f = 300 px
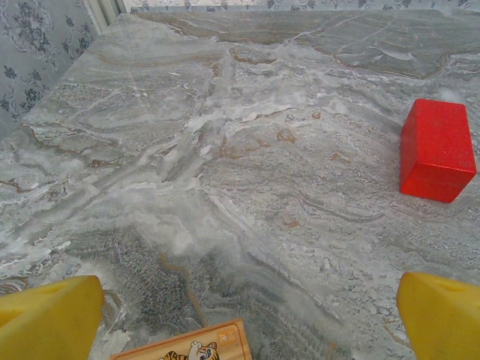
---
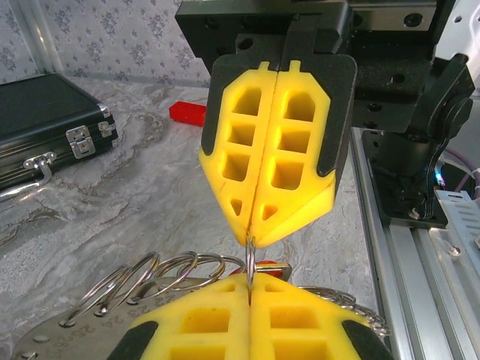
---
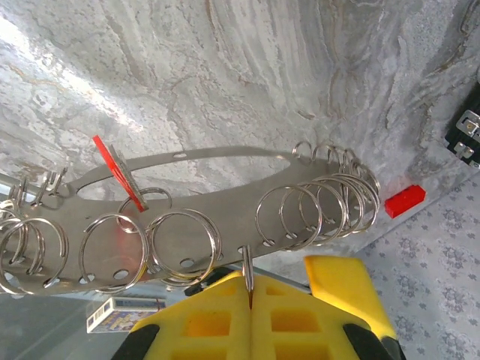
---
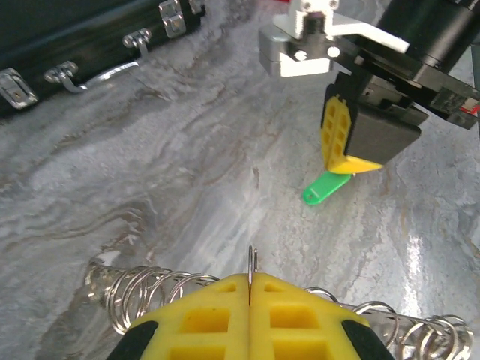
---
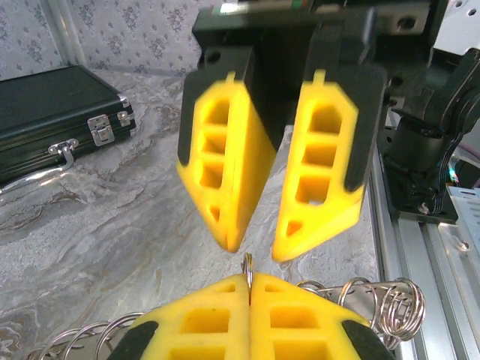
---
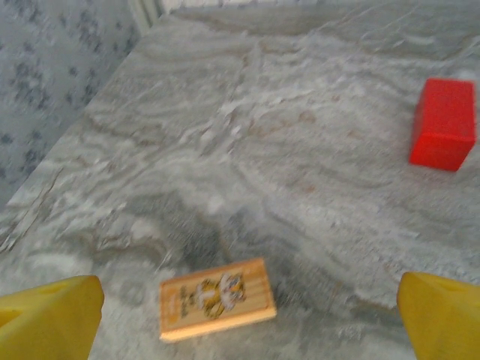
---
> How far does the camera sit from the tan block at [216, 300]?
15.3 cm
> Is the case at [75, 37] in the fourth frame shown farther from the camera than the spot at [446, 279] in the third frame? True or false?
false
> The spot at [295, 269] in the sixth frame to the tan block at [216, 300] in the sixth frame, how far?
4.9 cm
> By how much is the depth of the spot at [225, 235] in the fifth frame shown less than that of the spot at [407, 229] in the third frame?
57.8 cm
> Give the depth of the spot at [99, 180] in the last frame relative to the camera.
24.3 cm
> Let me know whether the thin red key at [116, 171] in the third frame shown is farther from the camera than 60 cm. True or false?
false
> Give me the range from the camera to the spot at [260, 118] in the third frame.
26.2 cm
